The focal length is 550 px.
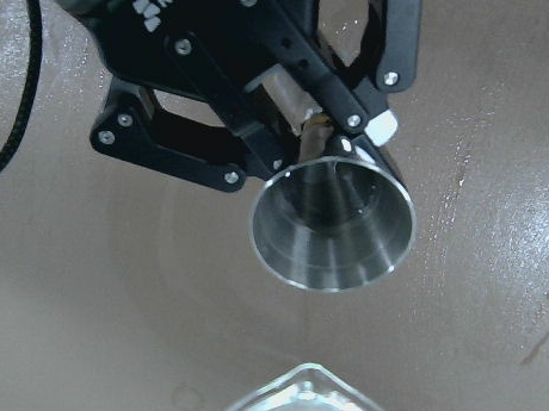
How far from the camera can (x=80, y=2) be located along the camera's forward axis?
147 millimetres

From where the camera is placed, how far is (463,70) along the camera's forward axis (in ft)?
1.196

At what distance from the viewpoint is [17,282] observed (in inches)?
18.89

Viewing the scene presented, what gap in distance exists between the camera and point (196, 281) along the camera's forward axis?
0.454m

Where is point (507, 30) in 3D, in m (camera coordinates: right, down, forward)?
(0.146, -0.110, 0.352)

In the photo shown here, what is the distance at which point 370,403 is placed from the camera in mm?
473

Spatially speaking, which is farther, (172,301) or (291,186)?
(172,301)

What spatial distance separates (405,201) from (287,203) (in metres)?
0.041

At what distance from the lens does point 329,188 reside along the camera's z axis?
183 mm

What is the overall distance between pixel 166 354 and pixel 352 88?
14.43 inches

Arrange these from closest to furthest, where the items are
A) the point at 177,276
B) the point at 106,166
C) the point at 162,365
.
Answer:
the point at 106,166, the point at 177,276, the point at 162,365

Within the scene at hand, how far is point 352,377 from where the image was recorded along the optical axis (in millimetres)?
469

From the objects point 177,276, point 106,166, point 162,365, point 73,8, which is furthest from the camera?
point 162,365

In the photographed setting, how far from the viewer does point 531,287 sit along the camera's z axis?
416mm

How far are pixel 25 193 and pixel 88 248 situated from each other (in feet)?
0.223

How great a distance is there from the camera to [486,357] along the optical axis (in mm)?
444

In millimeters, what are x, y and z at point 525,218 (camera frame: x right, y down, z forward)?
(176, 9, 397)

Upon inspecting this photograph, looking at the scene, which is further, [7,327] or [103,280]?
[7,327]

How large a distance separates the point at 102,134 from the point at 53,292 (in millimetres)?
336

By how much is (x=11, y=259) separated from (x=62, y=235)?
2.31 inches

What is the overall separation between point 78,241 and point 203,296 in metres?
0.115

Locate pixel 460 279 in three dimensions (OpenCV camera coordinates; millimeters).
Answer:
(139, 55, 421)

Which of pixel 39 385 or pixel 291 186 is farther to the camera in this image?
pixel 39 385
